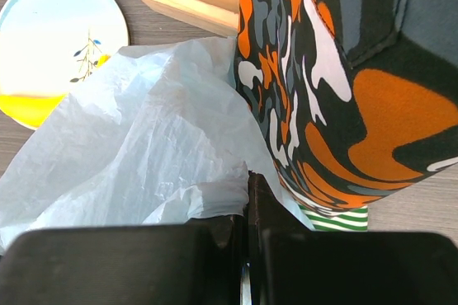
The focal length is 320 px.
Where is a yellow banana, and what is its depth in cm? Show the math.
Position in the image: (28, 110)
Edges: (30, 97), (30, 126)
Span in pixels = 126 − 97 = 29 px
Real span ≈ 3.6 cm
Depth = focal length × real span ÷ span in pixels = 320 × 3.6 ÷ 29 = 39.7 cm
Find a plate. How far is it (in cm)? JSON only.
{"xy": [61, 21], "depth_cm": 42.0}
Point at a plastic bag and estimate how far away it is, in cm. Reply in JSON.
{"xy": [155, 142], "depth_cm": 17.8}
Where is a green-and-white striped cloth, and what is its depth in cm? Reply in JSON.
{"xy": [355, 220], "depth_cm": 34.2}
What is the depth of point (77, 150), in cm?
21.5
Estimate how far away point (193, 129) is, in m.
0.177
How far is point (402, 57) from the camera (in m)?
0.059
